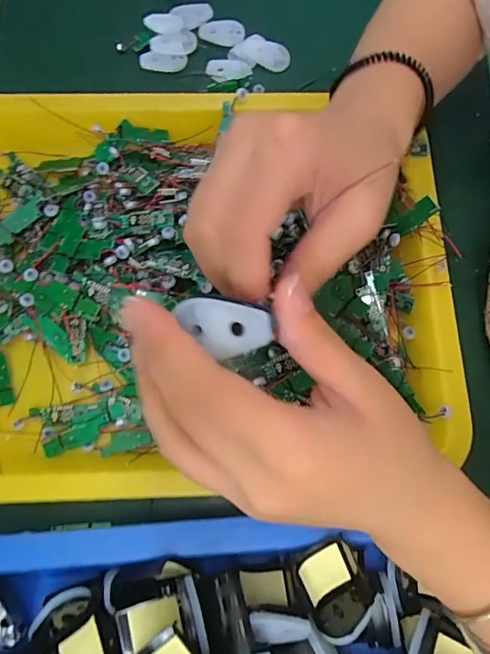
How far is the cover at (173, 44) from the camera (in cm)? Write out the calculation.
Edge pixels: (149, 45), (197, 42)
Physical size ≈ 3.7 cm
Size in the image = √((197 - 149)² + (45 - 42)²) = 48 px
Focal length ≈ 460 px
Distance from the camera = focal length · physical size / size in the image = 460 · 3.7 / 48 = 35.5 cm
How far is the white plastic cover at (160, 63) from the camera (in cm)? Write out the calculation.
Edge pixels: (138, 59), (186, 65)
Physical size ≈ 3.8 cm
Size in the image = √((186 - 138)² + (65 - 59)²) = 48 px
Distance from the camera = focal length · physical size / size in the image = 460 · 3.8 / 48 = 36.4 cm
